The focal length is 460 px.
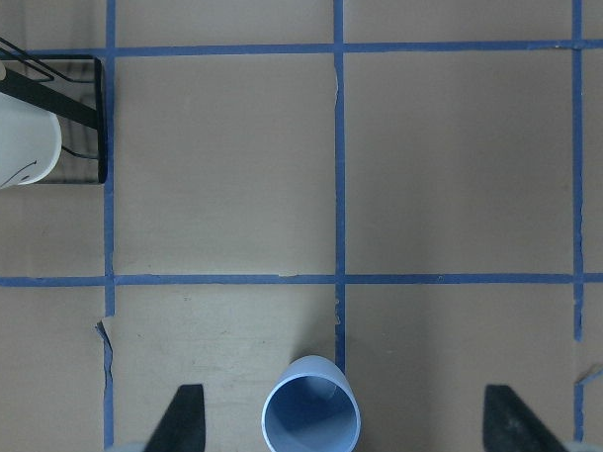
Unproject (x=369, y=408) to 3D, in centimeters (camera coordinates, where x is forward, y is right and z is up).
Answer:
(46.8, 6.9, -18.8)

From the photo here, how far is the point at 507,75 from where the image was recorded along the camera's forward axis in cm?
46.9

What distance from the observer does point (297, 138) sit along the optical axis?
0.476 meters

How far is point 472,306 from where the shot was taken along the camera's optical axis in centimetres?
46.5

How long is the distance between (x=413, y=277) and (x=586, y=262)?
0.575 ft

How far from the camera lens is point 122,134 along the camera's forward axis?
48.3 centimetres

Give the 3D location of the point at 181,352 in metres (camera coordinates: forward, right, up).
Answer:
(0.475, -0.124, -0.131)

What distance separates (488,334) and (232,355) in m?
0.263

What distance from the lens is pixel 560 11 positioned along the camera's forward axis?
0.467 m

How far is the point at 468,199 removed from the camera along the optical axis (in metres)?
0.468

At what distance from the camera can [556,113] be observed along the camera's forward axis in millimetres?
466

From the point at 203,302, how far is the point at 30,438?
0.764 feet

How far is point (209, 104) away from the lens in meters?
0.480

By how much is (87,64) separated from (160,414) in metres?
0.369

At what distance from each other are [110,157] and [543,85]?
0.453 metres

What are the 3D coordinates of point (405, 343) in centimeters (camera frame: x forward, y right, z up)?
(46.7, 10.7, -12.0)

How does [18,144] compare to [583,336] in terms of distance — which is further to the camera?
[583,336]

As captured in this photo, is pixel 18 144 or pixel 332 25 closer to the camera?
pixel 18 144

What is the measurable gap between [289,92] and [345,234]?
159mm

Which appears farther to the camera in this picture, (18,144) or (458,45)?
(458,45)

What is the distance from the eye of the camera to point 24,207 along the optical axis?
48.5 cm
